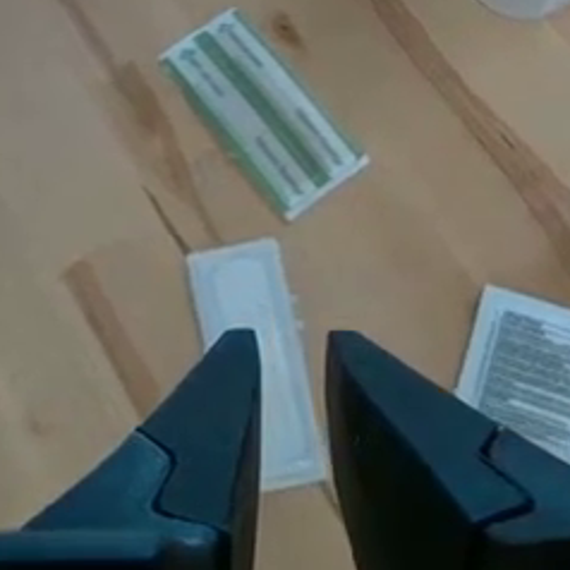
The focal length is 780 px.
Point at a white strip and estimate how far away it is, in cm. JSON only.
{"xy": [240, 288], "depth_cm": 29.2}
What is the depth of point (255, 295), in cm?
29.1
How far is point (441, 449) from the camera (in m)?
0.072
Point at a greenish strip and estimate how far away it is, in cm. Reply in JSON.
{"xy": [207, 41], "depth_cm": 32.2}
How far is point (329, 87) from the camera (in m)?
0.314
